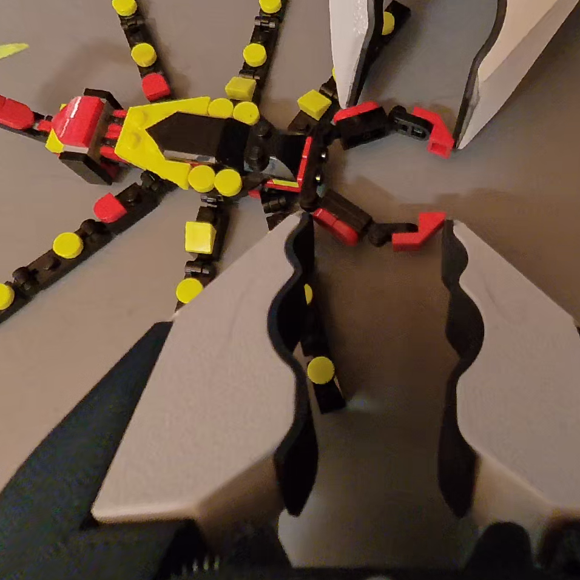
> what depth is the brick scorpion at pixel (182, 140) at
~15.4cm
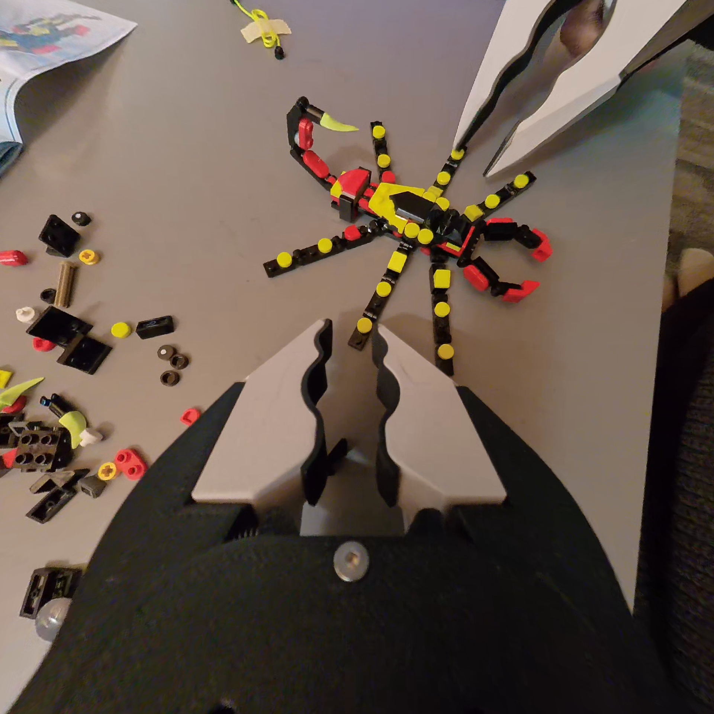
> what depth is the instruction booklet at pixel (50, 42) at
~19.5cm
